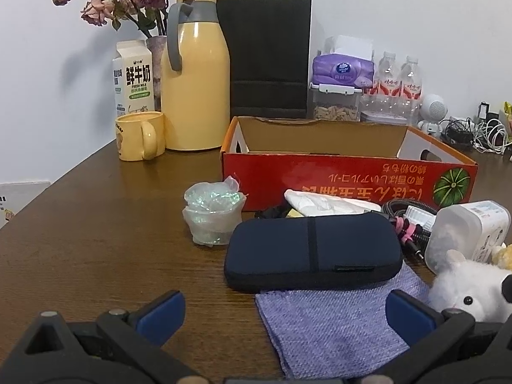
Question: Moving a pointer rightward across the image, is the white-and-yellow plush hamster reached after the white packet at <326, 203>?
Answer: Yes

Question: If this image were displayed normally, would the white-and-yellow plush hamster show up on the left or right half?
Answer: Right

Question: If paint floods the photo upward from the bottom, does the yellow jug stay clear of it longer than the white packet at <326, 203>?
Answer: Yes

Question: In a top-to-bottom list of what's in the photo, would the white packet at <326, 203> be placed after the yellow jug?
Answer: Yes

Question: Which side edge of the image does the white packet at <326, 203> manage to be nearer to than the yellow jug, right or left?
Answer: Right

